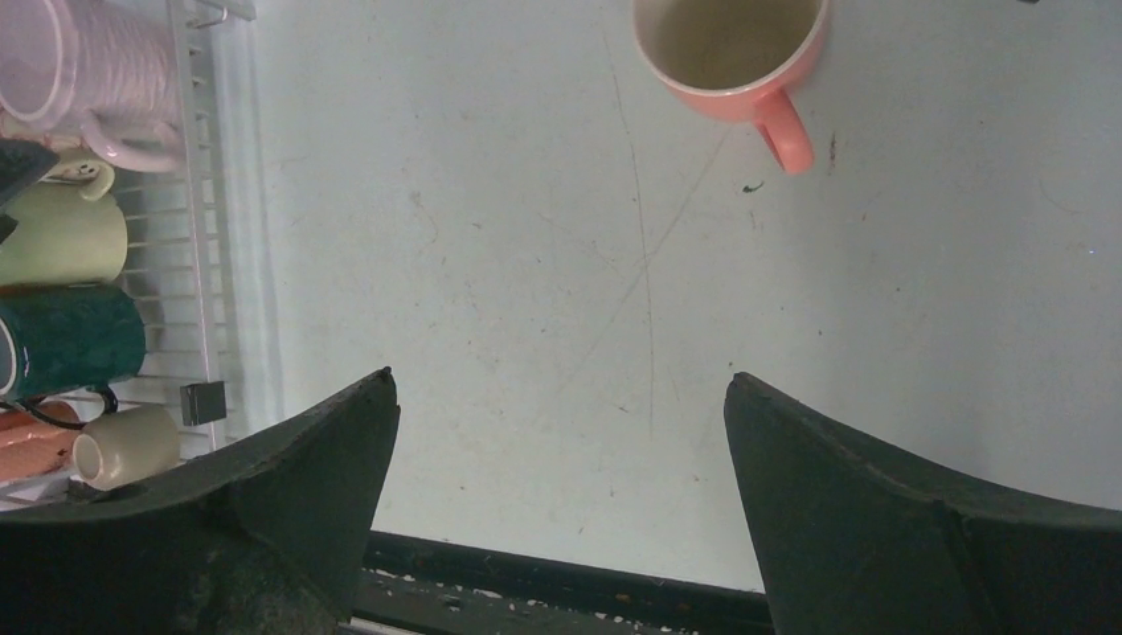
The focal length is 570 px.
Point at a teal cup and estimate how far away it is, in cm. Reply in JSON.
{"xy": [72, 330], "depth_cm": 44.5}
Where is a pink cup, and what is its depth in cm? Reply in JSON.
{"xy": [731, 49], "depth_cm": 32.7}
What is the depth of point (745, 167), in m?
0.34
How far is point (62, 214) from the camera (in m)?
0.45
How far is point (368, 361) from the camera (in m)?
0.46
